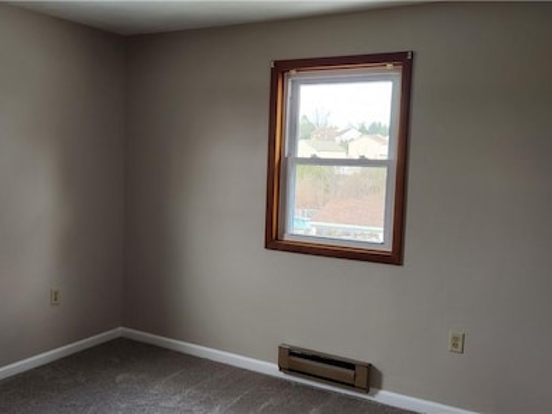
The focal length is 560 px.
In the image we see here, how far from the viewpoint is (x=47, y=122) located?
11.0 ft

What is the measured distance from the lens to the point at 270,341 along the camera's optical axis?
358cm

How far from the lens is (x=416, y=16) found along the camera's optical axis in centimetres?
306

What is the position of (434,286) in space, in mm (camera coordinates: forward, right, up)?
(3123, 843, -431)

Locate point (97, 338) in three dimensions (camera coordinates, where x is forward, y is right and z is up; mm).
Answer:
(3869, -1272, -944)

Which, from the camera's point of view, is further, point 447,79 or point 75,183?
point 75,183

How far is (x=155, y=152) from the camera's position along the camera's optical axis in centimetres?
387

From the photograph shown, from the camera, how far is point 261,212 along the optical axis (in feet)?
11.6

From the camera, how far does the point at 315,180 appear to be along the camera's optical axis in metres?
3.47

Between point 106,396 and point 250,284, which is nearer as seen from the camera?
point 106,396

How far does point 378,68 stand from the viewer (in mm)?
3200

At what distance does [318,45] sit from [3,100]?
6.06 ft

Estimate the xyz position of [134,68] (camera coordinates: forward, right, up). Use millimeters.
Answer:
(3900, -1013, 994)

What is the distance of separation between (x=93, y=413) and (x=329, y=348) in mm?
1412

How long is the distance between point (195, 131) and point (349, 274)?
1.37 meters

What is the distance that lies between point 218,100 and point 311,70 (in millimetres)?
648

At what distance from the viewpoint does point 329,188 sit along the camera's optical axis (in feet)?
11.3

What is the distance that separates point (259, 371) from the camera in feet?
11.8

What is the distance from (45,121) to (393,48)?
2.10 metres

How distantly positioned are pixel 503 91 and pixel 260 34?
1418mm
